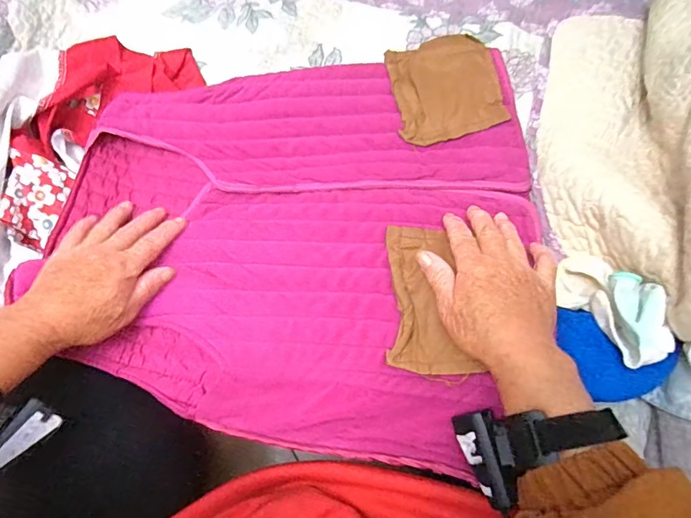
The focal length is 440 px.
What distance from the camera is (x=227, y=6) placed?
1.992 feet

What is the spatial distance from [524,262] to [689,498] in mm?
191

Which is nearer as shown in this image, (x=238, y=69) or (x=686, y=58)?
(x=686, y=58)

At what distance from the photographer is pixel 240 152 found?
0.482 m

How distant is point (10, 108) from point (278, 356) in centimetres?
38.4

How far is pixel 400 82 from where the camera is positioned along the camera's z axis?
0.514 meters

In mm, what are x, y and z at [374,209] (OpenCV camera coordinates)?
(28, -51, 455)

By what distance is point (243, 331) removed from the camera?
40.8 cm

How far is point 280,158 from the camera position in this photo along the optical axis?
48.2 cm

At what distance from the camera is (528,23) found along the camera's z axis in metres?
0.588

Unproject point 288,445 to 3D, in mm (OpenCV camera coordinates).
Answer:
(-51, 163, 385)

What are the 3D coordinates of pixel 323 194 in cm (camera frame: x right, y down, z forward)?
(-2.5, -6.8, 46.7)

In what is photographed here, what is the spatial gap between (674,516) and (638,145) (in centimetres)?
37.8

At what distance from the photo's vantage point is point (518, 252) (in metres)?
0.413

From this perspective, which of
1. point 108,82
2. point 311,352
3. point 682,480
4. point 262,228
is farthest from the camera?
point 108,82

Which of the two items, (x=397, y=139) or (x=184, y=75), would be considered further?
(x=184, y=75)

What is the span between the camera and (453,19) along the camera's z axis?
600mm

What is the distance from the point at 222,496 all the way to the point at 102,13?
642 millimetres

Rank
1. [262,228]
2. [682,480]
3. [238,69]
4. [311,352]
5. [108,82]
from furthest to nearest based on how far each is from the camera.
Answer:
[238,69] > [108,82] > [262,228] > [311,352] > [682,480]

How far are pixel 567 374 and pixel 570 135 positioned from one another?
0.285 m

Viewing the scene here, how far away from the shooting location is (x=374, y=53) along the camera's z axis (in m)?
0.573

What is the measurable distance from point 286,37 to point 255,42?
0.141ft

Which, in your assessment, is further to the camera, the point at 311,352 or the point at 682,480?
the point at 311,352
